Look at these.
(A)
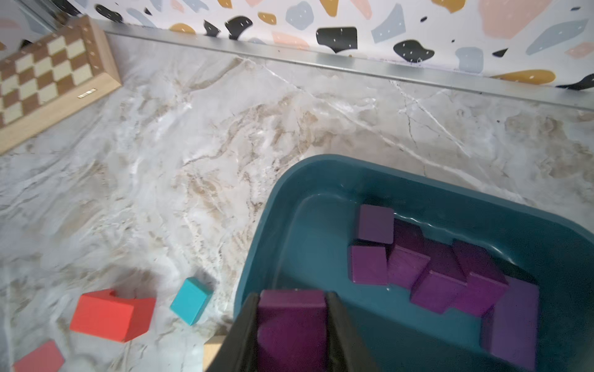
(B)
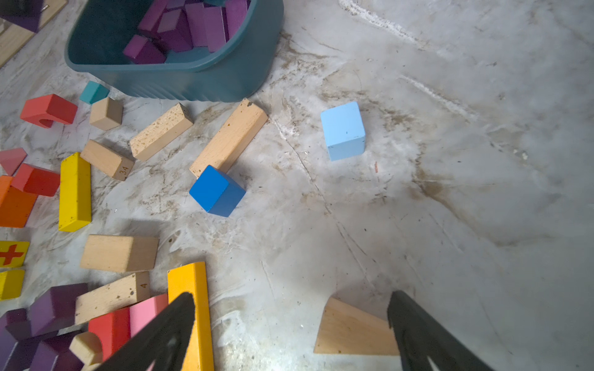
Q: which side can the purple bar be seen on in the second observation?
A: Left.
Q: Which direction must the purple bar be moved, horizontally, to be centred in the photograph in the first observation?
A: Left.
